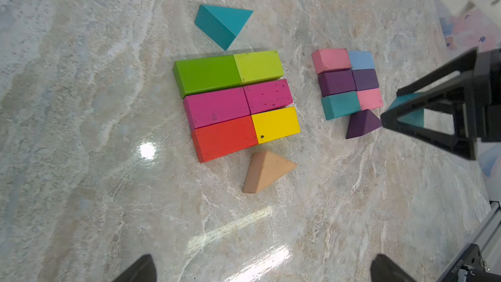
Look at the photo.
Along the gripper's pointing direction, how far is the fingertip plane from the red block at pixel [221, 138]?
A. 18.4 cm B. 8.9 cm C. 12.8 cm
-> C. 12.8 cm
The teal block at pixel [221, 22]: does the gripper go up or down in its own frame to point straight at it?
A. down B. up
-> B. up
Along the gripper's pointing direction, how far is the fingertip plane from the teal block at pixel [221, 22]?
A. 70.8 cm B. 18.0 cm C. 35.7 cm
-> B. 18.0 cm
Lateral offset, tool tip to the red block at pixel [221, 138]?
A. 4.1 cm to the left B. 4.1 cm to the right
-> A. 4.1 cm to the left
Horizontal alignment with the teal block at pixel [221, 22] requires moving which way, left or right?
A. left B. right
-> A. left
